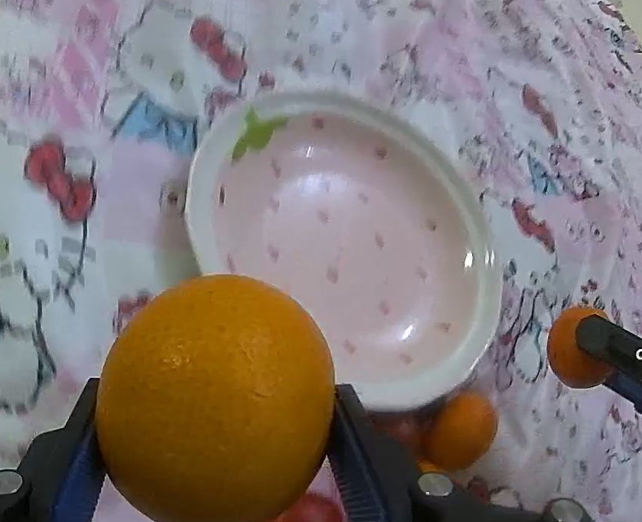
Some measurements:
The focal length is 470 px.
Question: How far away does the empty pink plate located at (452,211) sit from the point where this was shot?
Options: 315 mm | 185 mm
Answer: 315 mm

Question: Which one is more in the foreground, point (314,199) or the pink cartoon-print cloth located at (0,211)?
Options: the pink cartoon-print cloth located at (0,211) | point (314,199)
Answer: the pink cartoon-print cloth located at (0,211)

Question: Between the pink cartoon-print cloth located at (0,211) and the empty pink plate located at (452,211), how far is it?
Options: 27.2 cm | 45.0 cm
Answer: 27.2 cm

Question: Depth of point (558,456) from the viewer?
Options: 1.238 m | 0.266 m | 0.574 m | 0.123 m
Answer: 0.266 m

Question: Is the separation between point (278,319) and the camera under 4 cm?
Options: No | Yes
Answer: No

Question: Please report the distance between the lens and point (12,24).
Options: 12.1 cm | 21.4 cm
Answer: 21.4 cm

